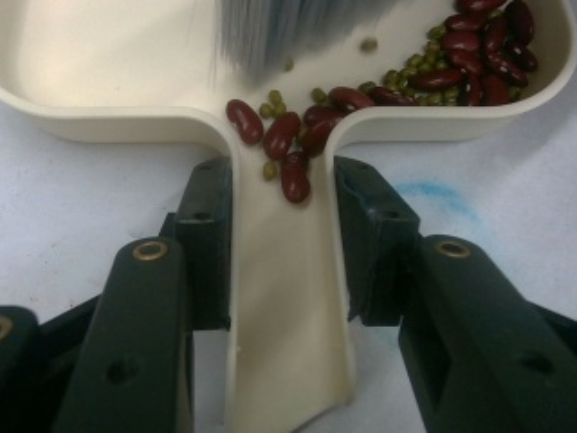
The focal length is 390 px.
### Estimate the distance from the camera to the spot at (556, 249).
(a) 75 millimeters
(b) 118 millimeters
b

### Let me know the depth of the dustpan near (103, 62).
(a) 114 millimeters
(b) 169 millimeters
a

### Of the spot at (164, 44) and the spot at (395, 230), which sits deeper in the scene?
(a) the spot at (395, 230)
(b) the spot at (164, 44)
b

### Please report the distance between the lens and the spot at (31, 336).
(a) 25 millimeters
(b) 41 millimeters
b

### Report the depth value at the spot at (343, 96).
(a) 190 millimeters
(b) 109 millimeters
b

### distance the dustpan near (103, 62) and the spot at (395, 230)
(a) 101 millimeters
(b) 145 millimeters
a

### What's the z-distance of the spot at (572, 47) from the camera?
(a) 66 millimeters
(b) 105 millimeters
b

